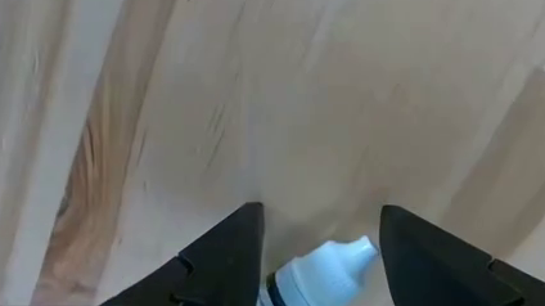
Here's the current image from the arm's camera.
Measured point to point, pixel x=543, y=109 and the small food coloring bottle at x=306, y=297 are 7.8 centimeters apart.
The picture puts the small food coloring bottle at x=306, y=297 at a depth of 11.0 centimeters.
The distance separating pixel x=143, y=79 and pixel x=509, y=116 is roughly 9.1 centimeters.
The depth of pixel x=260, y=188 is 10.9 centimeters.
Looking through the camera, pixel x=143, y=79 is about 9.8 centimeters away.
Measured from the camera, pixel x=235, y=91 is 9.9 centimeters away.
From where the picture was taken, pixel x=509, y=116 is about 10.3 centimeters away.
